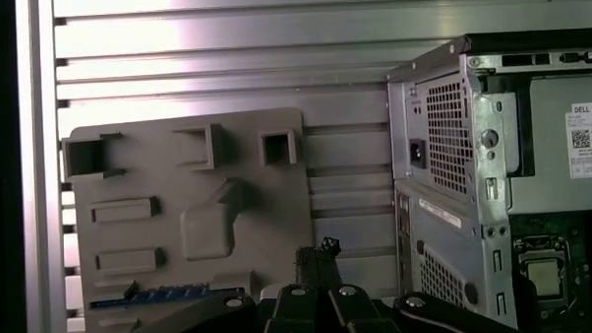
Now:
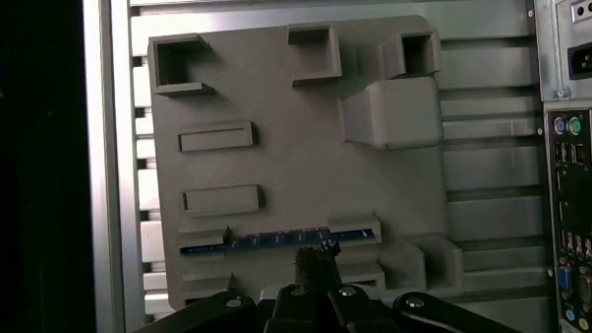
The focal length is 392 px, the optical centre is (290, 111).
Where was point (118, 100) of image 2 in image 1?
[47, 177]
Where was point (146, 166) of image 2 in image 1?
[71, 231]
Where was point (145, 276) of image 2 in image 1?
[68, 321]
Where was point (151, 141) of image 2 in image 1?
[74, 211]
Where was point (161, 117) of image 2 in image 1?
[80, 195]
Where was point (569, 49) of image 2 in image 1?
[410, 140]
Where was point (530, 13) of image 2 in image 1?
[387, 104]
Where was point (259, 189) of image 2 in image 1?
[157, 252]
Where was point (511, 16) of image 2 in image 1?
[374, 105]
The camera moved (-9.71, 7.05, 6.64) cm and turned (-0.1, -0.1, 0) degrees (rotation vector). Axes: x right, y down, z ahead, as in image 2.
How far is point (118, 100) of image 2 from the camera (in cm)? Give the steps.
In image 1: (47, 177)
Lens distortion: small
Corrected for the turn = (47, 177) rotated by (0.1, 0.1, 0) degrees = (48, 176)
Parallax in y = 176 - 100 = 76 px
Pixels from centre = 176 - 111 = 65 px
Depth = (focal length * move down - pixels from centre * move ahead) / parallax = (392 * 7.05 - 65 * 6.64) / 76 = (2763.6 - 431.6) / 76 = 2332 / 76 = 30.7 cm
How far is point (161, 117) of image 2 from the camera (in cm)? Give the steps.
In image 1: (80, 195)
Lens distortion: small
Corrected for the turn = (80, 195) rotated by (0.1, 0.1, 0) degrees = (81, 194)
Parallax in x = 81 - 161 = -80 px
Pixels from centre = 81 - 290 = -209 px
Depth = (focal length * move right - pixels from centre * move ahead) / parallax = (392 * (-9.71) - (-209) * 6.64) / (-80) = (-3806.32 - (-1387.76)) / (-80) = -2418.56 / (-80) = 30.2 cm
